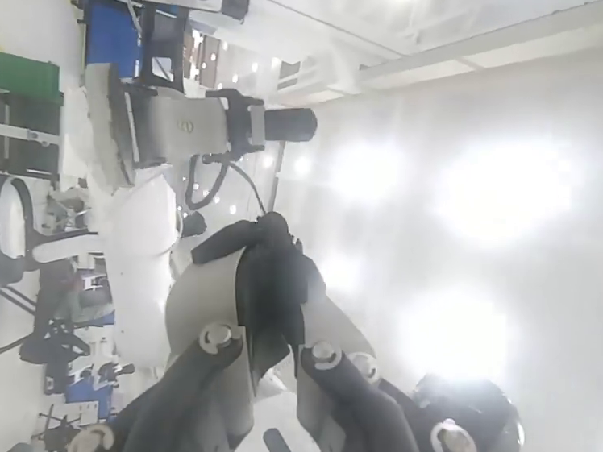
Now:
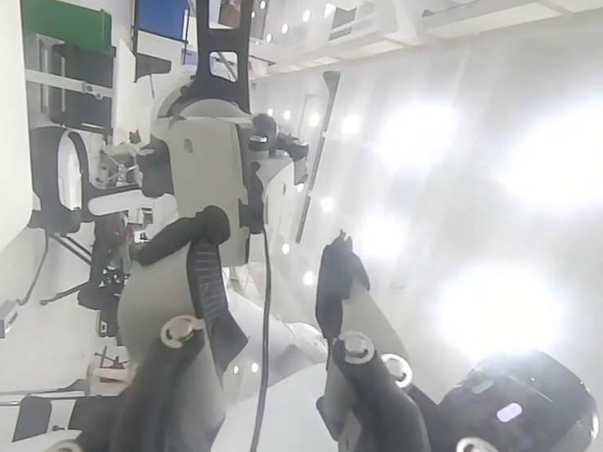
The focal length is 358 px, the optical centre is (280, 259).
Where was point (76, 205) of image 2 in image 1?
[18, 253]
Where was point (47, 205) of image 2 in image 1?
out of view
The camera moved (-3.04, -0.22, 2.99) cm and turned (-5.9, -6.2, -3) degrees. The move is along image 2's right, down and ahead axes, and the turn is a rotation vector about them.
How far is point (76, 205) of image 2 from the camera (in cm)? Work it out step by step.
Same point in image 1: (18, 253)
Lens distortion: small
Corrected for the turn = (18, 253) rotated by (5.9, 6.2, 3) degrees = (73, 206)
Shift in x = 73 - 76 = -3 px, too small to triangulate
Depth ~ 245.6 cm
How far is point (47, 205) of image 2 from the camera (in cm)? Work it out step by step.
Same point in image 1: out of view, so can't triangulate
Depth ~ 231.0 cm
